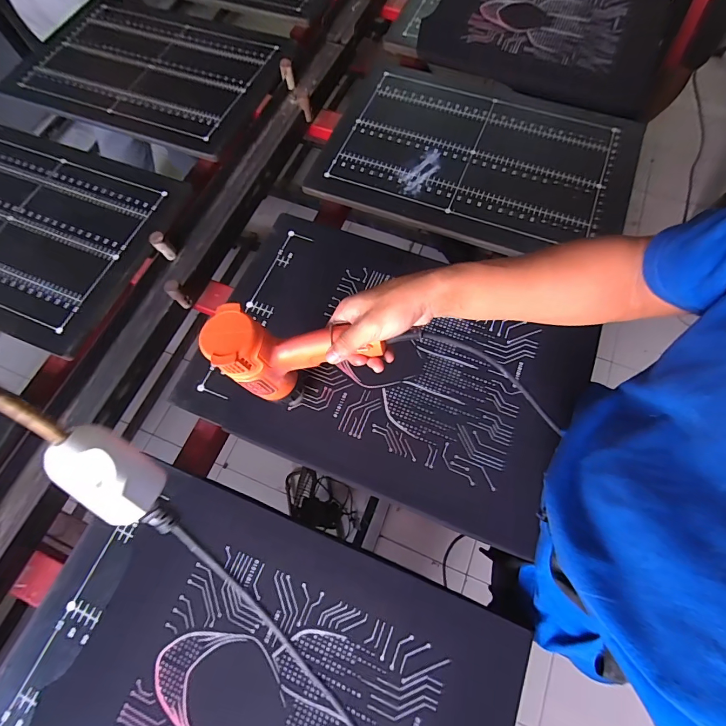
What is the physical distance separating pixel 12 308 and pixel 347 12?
104.1 centimetres

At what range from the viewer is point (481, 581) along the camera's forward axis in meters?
1.288

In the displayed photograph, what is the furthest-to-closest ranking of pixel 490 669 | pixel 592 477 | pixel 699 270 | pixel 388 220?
1. pixel 388 220
2. pixel 490 669
3. pixel 592 477
4. pixel 699 270

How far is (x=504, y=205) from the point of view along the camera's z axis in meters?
0.729

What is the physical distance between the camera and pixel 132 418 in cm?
152.7

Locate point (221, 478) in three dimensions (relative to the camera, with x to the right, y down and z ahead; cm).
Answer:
(-51.6, 42.7, 142.8)

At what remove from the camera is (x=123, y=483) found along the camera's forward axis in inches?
9.59

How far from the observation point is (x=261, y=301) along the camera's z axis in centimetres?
67.3

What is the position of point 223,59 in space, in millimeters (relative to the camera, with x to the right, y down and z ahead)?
(-345, -753, 957)

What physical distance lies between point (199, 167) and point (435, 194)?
0.517m

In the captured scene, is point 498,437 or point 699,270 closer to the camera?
point 699,270

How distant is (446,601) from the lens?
0.500 m

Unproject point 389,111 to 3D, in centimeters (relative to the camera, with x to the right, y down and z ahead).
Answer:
(6.1, -55.9, 84.9)

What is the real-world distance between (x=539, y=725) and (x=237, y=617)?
4.209ft

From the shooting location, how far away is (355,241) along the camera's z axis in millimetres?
713

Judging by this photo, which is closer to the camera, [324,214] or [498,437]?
[498,437]

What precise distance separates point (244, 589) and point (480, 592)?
1036mm

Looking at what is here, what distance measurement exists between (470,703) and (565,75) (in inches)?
47.69

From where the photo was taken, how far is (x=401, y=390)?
1.968 ft

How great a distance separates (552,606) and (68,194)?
1.101 m

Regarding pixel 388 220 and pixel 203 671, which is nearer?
pixel 203 671

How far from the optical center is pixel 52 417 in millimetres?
602

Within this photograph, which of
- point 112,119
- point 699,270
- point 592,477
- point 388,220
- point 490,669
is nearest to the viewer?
point 699,270
